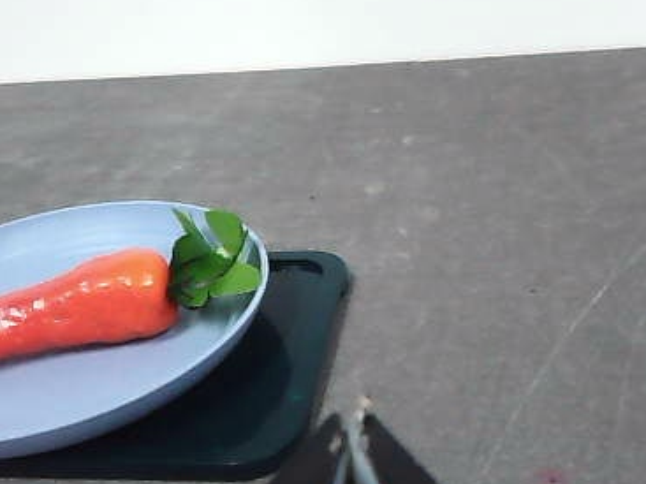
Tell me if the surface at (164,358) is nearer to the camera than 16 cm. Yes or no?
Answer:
no
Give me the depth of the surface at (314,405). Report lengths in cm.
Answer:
33.3 cm
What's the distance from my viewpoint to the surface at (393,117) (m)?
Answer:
0.631 m
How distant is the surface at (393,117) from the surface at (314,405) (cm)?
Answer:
34.8 cm
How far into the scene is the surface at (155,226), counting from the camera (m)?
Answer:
0.445 m
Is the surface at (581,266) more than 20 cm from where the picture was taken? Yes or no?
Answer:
yes
